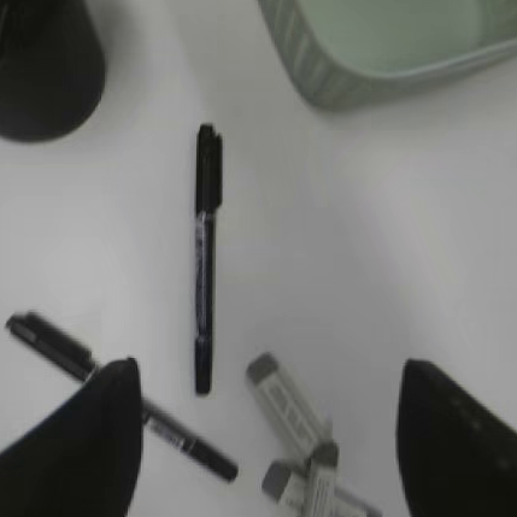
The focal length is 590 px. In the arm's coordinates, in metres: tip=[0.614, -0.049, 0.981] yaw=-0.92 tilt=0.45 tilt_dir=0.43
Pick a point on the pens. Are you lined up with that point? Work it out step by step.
Pens: pixel (204, 266)
Where the gripper would land: (222, 336)
Error right in the picture ~ -0.011 m
Error up in the picture ~ 0.037 m
Picture right, in the arm's axes = (cos(yaw), sin(yaw)) = (cos(-0.92), sin(-0.92)) = (0.606, -0.796)
Picture up, in the arm's axes = (-sin(yaw), cos(yaw)) = (0.796, 0.606)
Move = error right * picture right + error up * picture up = -0.011 * (0.606, -0.796) + 0.037 * (0.796, 0.606) = (0.023, 0.031) m
New position = tip + move = (0.614, -0.049) + (0.023, 0.031) = (0.637, -0.018) m
Length of the move = sqrt(0.023**2 + 0.031**2) = 0.039 m
Lined up (within 0.02 m)? 0.039 >= 0.02, so no
